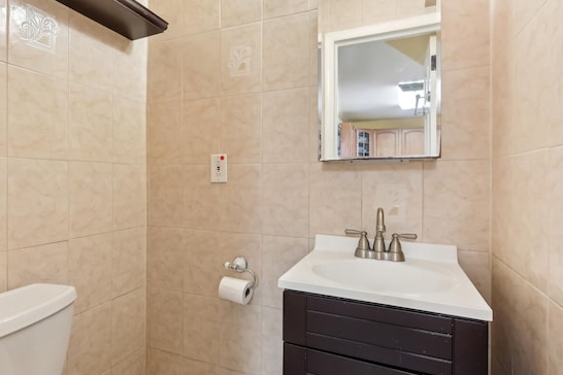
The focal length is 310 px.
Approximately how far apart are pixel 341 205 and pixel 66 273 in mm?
1076

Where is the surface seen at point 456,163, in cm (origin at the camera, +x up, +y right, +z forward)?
(9, 60, 112)

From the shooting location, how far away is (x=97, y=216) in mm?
1241

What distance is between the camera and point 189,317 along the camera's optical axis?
1.46m

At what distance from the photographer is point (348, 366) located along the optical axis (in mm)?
834

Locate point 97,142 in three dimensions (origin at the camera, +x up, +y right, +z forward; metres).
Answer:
(0.19, -0.76, 1.23)

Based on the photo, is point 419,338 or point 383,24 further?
point 383,24

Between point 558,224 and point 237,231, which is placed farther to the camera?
point 237,231

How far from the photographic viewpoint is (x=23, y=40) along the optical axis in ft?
3.11

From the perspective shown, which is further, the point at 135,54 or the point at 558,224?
the point at 135,54

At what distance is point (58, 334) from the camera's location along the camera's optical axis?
85 cm

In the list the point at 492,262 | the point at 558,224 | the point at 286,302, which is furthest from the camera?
the point at 492,262

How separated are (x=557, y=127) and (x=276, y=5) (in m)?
1.06

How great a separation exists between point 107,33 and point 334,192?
117 cm

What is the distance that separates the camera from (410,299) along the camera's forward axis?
0.78m

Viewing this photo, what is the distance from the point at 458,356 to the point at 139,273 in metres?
1.32

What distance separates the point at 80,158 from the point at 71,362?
772 millimetres

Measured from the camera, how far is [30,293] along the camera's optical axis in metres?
0.91

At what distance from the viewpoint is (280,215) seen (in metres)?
1.31

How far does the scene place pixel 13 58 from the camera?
924 mm

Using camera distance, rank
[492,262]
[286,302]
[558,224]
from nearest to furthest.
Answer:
[558,224] < [286,302] < [492,262]

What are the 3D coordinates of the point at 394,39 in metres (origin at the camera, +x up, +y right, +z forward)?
(0.54, 0.41, 1.15)

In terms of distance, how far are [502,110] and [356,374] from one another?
0.89 metres
